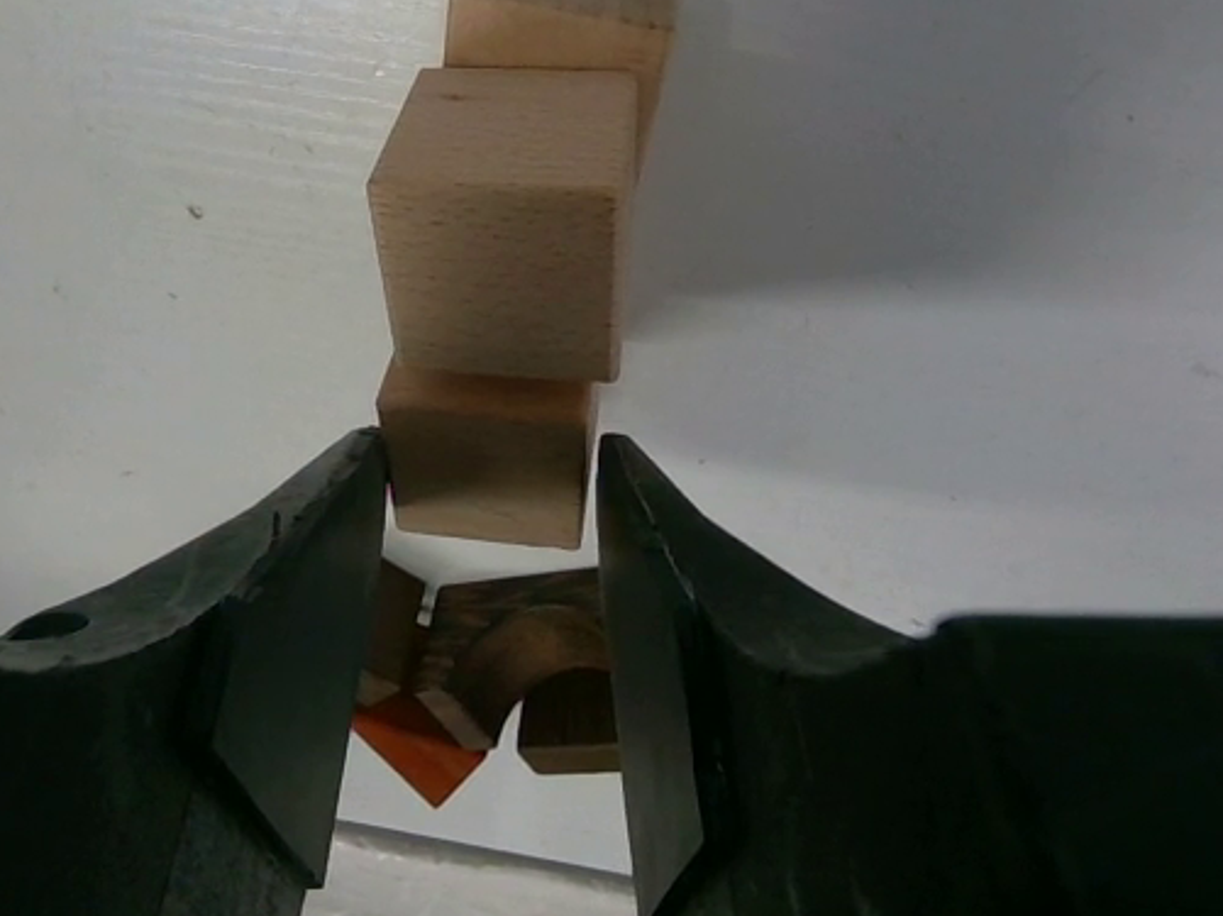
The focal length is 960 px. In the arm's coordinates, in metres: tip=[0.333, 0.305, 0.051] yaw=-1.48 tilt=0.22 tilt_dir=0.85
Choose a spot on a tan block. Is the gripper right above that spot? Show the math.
Tan block: pixel (487, 470)
Spot straight below the gripper: (488, 456)
Gap right in the image ≈ 0.002 m
Gap up in the image ≈ 0.007 m
Image right, in the arm's axes = (cos(yaw), sin(yaw)) = (cos(-1.48), sin(-1.48)) = (0.091, -0.996)
Image up, in the arm's axes = (-sin(yaw), cos(yaw)) = (0.996, 0.091)
Move = gap right × image right + gap up × image up = 0.002 × (0.091, -0.996) + 0.007 × (0.996, 0.091) = (0.007, -0.001) m
New position = tip + move = (0.333, 0.305) + (0.007, -0.001) = (0.340, 0.304) m
Distance to move = √(0.007² + (-0.001)²) = 0.007 m
Lined up (within 0.02 m)? 0.007 < 0.02, so yes
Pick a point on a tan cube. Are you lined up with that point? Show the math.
Tan cube: pixel (504, 221)
Spot straight below the gripper: (488, 456)
Gap right in the image ≈ 0.006 m
Gap up in the image ≈ 0.050 m
Image right, in the arm's axes = (cos(yaw), sin(yaw)) = (cos(-1.48), sin(-1.48)) = (0.091, -0.996)
Image up, in the arm's axes = (-sin(yaw), cos(yaw)) = (0.996, 0.091)
Move = gap right × image right + gap up × image up = 0.006 × (0.091, -0.996) + 0.050 × (0.996, 0.091) = (0.050, -0.001) m
New position = tip + move = (0.333, 0.305) + (0.050, -0.001) = (0.383, 0.304) m
Distance to move = √(0.050² + (-0.001)²) = 0.050 m
Lined up (within 0.02 m)? 0.050 ≥ 0.02, so no
